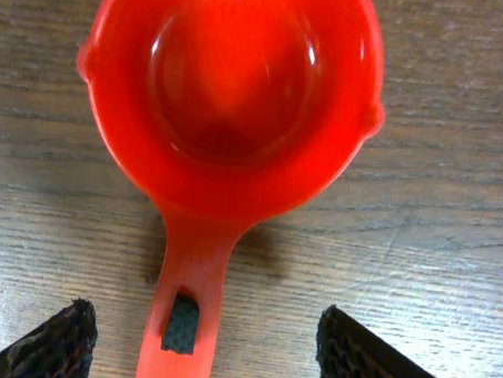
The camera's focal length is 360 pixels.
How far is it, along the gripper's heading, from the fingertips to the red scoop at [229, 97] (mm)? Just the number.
31
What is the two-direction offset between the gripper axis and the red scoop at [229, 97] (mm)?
5 right and 53 up
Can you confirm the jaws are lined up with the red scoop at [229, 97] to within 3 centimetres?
no
